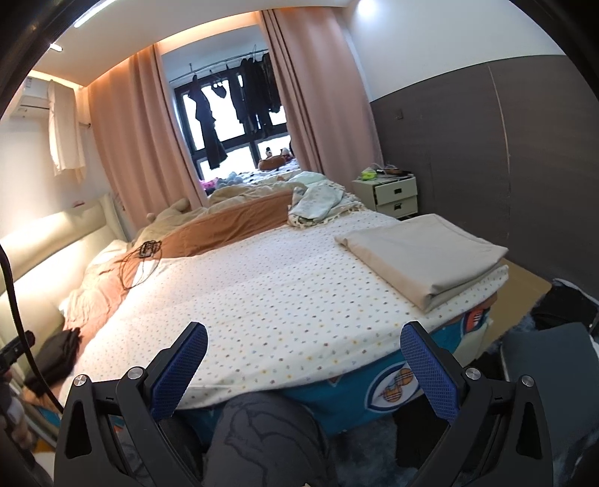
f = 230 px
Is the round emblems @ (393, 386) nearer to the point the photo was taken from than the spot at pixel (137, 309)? Yes
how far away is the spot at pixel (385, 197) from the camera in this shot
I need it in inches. The camera is 64.2 in from the spot at pixel (385, 197).
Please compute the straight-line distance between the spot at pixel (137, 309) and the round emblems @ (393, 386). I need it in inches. Best guess: 35.4 in.
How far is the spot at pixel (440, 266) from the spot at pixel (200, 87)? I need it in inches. ~100.8 in
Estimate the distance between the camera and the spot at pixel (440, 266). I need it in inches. Roughly 17.1 in from the viewpoint.
